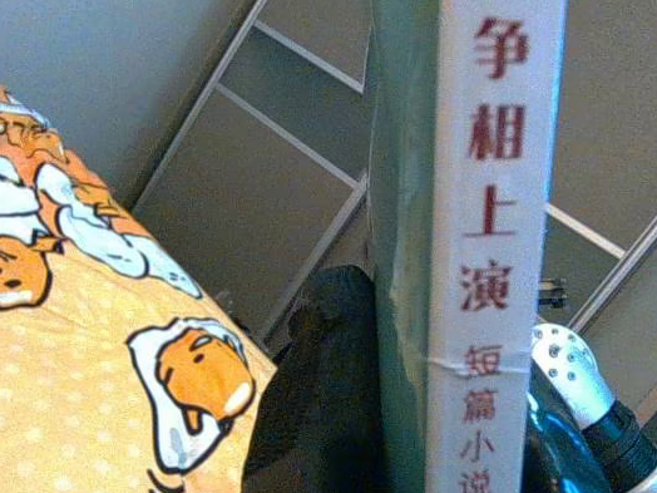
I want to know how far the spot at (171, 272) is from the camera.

approximately 703 millimetres

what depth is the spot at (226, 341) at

approximately 611 millimetres

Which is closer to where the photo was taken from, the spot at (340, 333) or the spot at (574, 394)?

the spot at (340, 333)

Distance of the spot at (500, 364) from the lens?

approximately 53 millimetres

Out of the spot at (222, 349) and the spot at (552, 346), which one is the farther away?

the spot at (222, 349)

